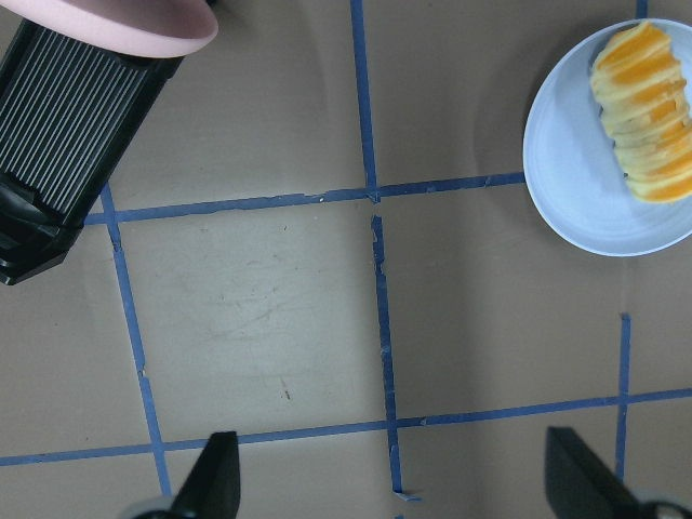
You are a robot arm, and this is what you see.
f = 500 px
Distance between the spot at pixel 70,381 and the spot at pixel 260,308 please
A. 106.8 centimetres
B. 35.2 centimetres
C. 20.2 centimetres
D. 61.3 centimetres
C.
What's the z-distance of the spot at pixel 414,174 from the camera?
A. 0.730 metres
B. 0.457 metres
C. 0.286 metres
B.
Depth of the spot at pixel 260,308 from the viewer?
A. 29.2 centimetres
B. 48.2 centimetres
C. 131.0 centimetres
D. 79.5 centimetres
B.
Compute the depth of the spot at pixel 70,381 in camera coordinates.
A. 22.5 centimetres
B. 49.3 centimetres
B.
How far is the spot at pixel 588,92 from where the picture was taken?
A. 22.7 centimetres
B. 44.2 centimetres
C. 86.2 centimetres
B.
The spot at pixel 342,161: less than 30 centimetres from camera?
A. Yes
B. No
B.
